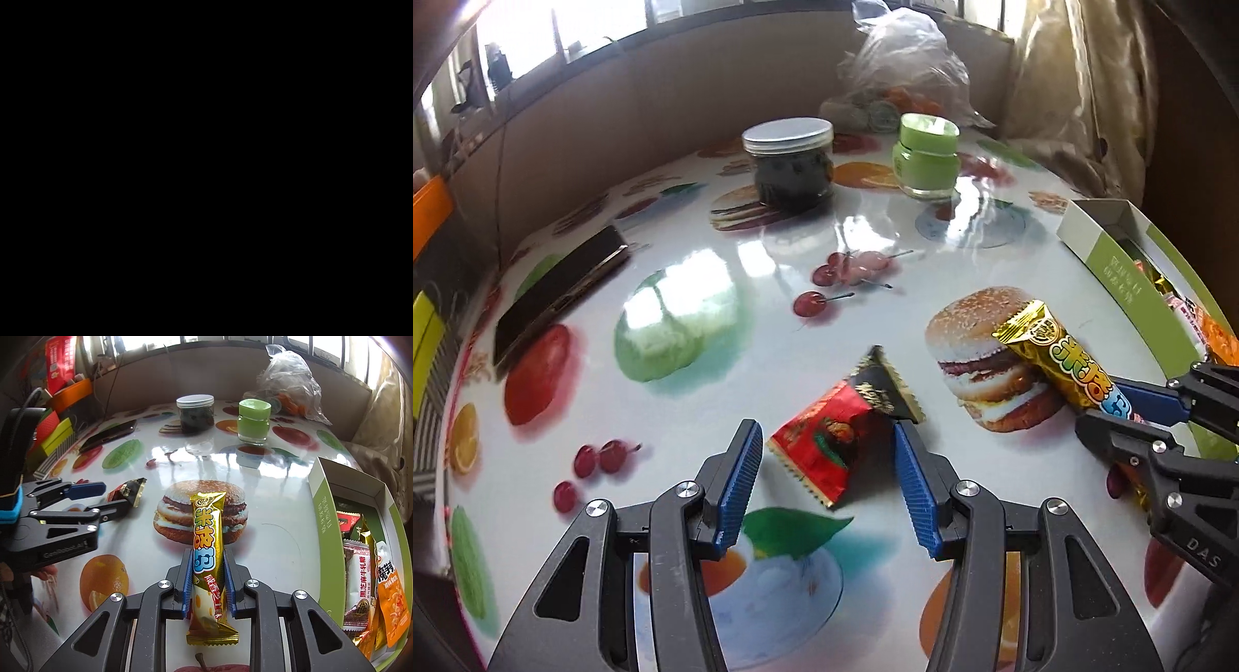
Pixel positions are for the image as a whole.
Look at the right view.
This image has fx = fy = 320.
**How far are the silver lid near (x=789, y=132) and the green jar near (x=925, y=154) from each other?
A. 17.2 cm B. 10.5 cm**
B. 10.5 cm

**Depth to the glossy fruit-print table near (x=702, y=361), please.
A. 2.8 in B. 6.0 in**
B. 6.0 in

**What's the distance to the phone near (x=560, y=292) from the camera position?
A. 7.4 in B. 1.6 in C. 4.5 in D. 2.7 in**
A. 7.4 in

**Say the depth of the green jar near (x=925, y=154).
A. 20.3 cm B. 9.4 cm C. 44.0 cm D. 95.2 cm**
A. 20.3 cm

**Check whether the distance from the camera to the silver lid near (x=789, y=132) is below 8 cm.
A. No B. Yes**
A. No

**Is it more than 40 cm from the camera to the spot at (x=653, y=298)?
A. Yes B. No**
B. No

